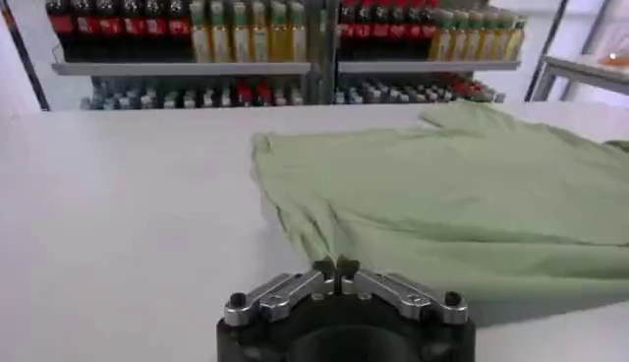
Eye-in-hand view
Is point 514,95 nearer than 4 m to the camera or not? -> Yes
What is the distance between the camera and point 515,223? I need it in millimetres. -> About 334 mm from the camera.
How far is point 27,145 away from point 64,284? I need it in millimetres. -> 305 mm
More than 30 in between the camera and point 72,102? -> Yes
